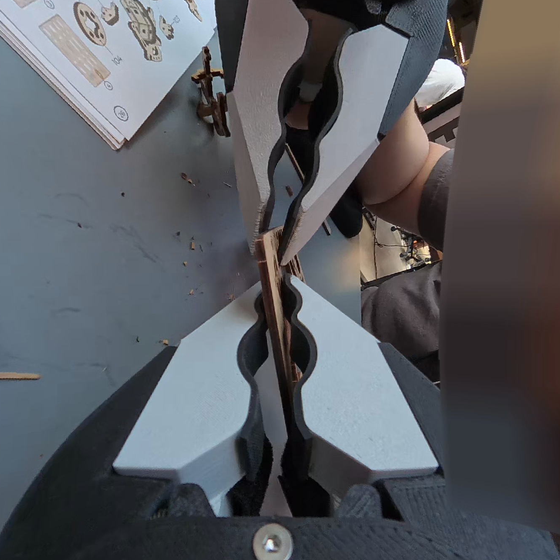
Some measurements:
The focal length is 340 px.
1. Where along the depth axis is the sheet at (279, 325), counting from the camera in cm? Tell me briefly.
Looking through the camera, the sheet at (279, 325) is about 10.4 cm away.
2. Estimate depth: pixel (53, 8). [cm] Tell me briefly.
Relative to the camera, pixel (53, 8) sits at a depth of 14.4 cm.
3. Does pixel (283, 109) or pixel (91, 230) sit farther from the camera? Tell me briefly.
Of pixel (283, 109) and pixel (91, 230), the one sitting further away is pixel (283, 109).
